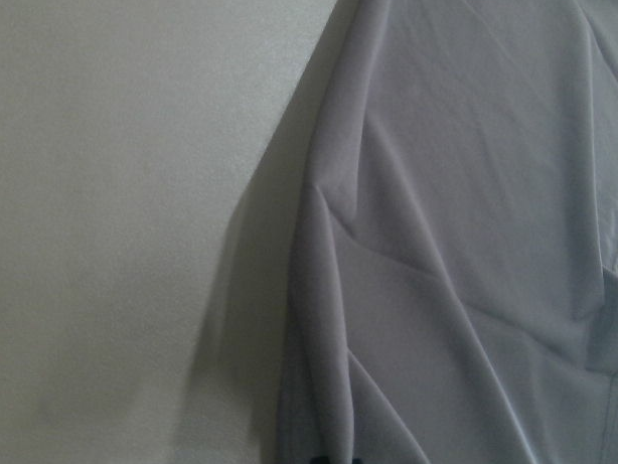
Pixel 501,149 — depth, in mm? The range from the camera to pixel 501,149 is 289mm.
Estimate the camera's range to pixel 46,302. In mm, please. Pixel 46,302 is at a depth of 144mm.
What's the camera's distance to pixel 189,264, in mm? From the viewpoint of this photo, pixel 189,264 is 171mm away.
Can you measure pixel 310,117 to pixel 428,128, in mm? Measured in 3D, the distance from pixel 310,117 to pixel 428,128 is 77mm.
